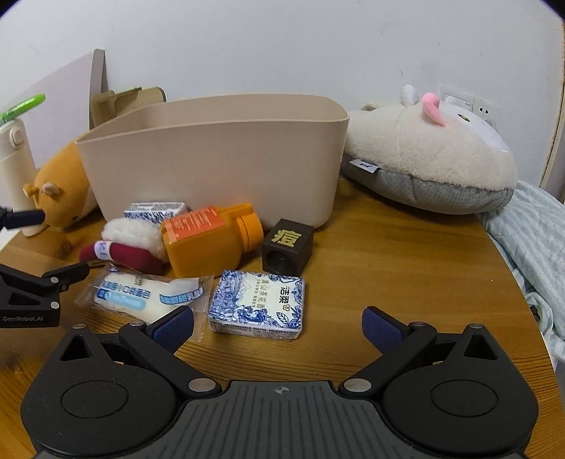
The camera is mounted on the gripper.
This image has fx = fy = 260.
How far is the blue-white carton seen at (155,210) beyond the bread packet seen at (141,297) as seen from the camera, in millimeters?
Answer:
43 mm.
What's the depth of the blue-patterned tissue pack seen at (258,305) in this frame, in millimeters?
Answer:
175 mm.
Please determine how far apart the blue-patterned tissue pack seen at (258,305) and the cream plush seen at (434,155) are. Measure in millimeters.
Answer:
225 mm.
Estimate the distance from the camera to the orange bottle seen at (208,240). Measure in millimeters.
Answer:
191 mm.
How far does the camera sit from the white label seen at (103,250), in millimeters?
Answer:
192 mm.
